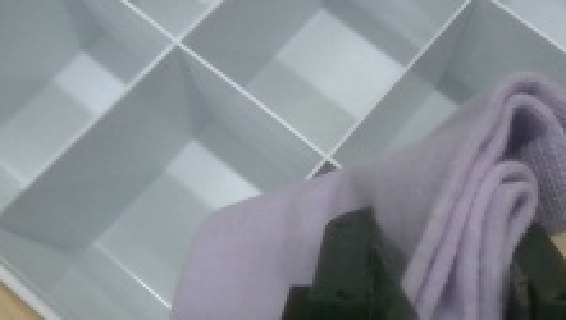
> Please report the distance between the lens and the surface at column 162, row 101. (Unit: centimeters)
Its depth is about 20.2 cm.
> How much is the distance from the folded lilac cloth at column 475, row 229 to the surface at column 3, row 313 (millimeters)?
The distance is about 198 mm.
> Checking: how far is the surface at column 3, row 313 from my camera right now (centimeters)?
21.9 cm or so.
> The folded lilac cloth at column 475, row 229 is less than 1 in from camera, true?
No.
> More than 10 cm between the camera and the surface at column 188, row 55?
Yes.
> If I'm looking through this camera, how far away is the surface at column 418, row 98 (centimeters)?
Maybe 21.8 cm.
